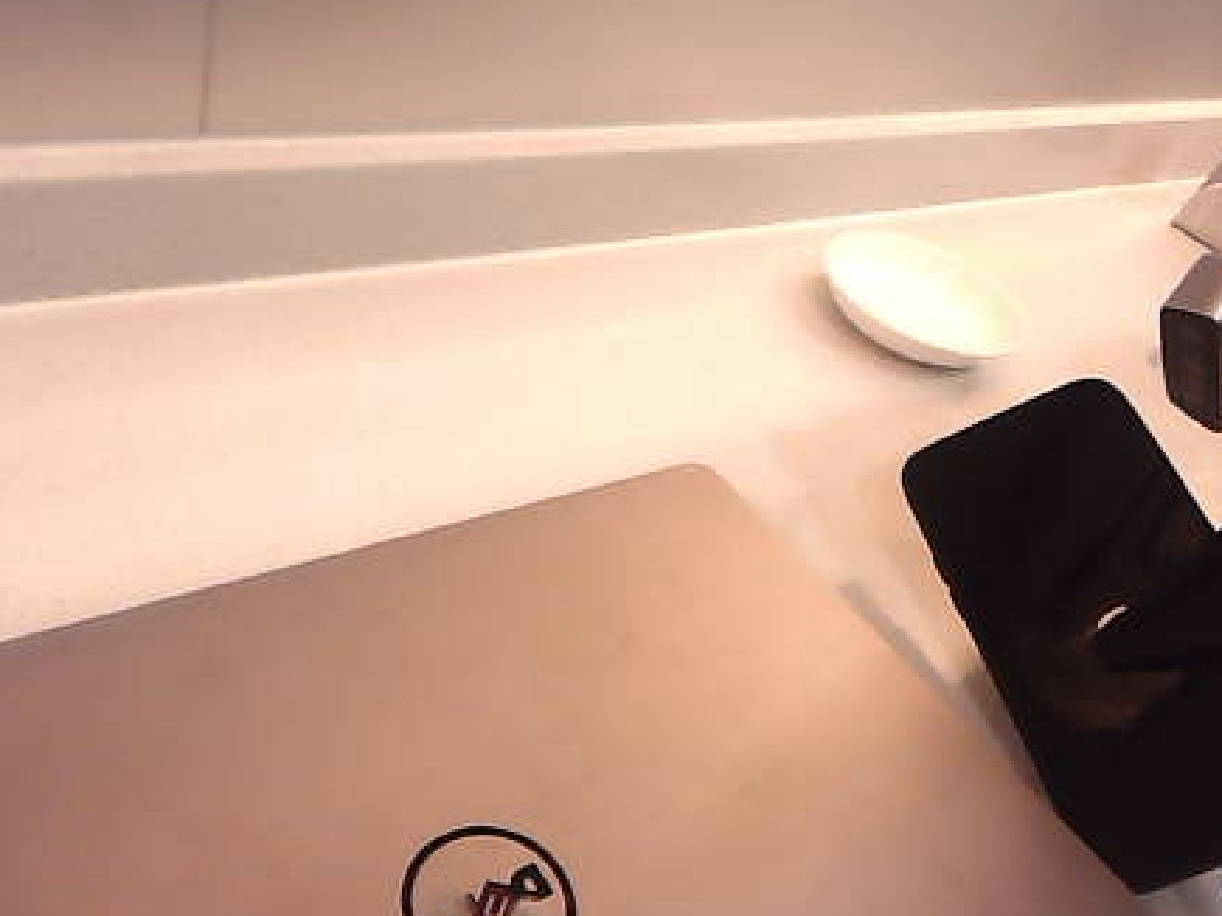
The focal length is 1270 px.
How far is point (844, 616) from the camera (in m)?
0.402
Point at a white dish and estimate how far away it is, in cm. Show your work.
Location: (920, 299)
Edge pixels: (827, 247), (1003, 353)
Apparent size = √((1003 - 827)² + (353 - 247)²) = 205 px
Physical size ≈ 9.8 cm
Distance = focal length · physical size / apparent size = 1270 · 9.8 / 205 = 60.7 cm
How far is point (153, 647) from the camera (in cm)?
32.1
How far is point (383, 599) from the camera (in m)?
0.355
